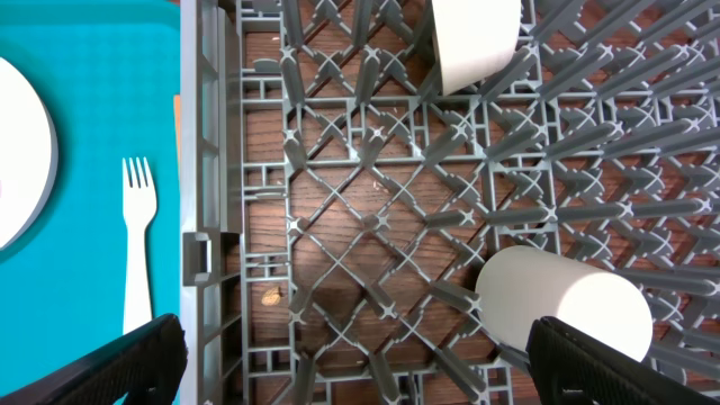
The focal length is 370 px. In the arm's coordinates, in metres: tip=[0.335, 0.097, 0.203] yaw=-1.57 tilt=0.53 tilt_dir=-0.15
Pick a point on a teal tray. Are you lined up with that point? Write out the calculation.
Teal tray: pixel (93, 51)
Going straight down, the gripper lands at: (336, 267)
Offset right in the picture ≈ -0.204 m
Offset up in the picture ≈ 0.177 m
Picture right, in the arm's axes = (cos(yaw), sin(yaw)) = (cos(-1.57), sin(-1.57)) = (0.001, -1.000)
Picture up, in the arm's axes = (-sin(yaw), cos(yaw)) = (1.000, 0.001)
Move = offset right × picture right + offset up × picture up = -0.204 × (0.001, -1.000) + 0.177 × (1.000, 0.001) = (0.177, 0.204) m
Target = tip + move = (0.335, 0.097) + (0.177, 0.204) = (0.512, 0.301) m
Length of the move = √(0.177² + 0.204²) = 0.270 m
Lined up (within 0.02 m)? 0.270 ≥ 0.02, so no
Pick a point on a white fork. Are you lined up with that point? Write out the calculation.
White fork: pixel (138, 186)
Going straight down, the gripper lands at: (336, 267)
Offset right in the picture ≈ -0.159 m
Offset up in the picture ≈ 0.063 m
Picture right, in the arm's axes = (cos(yaw), sin(yaw)) = (cos(-1.57), sin(-1.57)) = (0.001, -1.000)
Picture up, in the arm's axes = (-sin(yaw), cos(yaw)) = (1.000, 0.001)
Move = offset right × picture right + offset up × picture up = -0.159 × (0.001, -1.000) + 0.063 × (1.000, 0.001) = (0.063, 0.159) m
Target = tip + move = (0.335, 0.097) + (0.063, 0.159) = (0.398, 0.256) m
Length of the move = √(0.063² + 0.159²) = 0.171 m
Lined up (within 0.02 m)? 0.171 ≥ 0.02, so no
